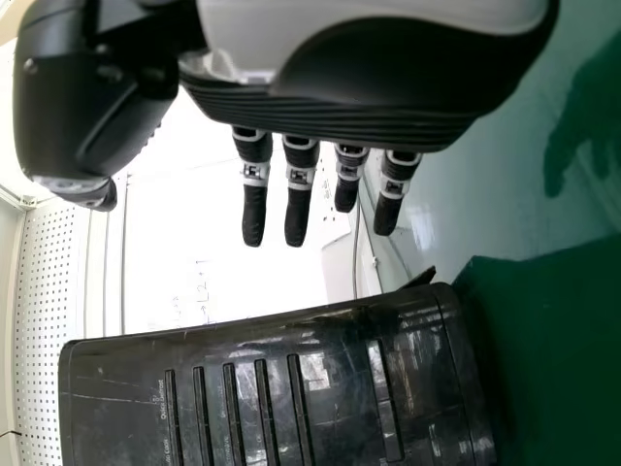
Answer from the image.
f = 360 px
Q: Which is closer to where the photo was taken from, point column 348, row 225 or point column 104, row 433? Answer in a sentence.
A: Out of point column 348, row 225 and point column 104, row 433, closest to the camera is point column 104, row 433.
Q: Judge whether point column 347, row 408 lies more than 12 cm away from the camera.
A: Yes.
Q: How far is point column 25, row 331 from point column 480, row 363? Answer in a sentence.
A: The distance from point column 25, row 331 to point column 480, row 363 is 96.3 cm.
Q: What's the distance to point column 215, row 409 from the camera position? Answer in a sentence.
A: Point column 215, row 409 is at a depth of 16.8 cm.
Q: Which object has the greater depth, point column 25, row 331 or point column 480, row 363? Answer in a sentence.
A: Of point column 25, row 331 and point column 480, row 363, the one sitting further away is point column 25, row 331.
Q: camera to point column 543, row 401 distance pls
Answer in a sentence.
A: The camera is separated from point column 543, row 401 by 12.1 cm.
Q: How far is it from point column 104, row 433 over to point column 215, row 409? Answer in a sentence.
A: Point column 104, row 433 and point column 215, row 409 sit about 7.3 cm from each other.
